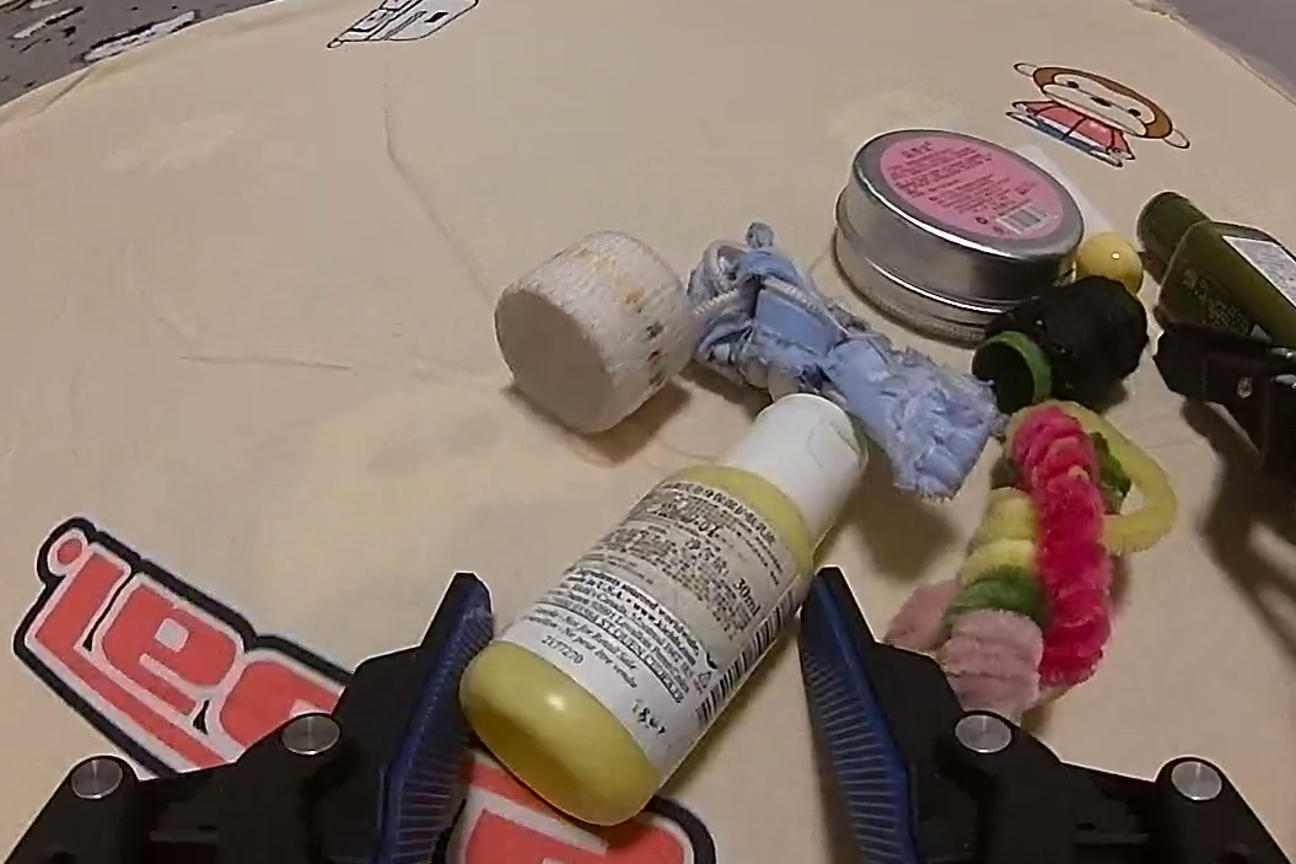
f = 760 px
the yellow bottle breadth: 1.1 inches
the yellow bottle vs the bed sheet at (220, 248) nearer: the yellow bottle
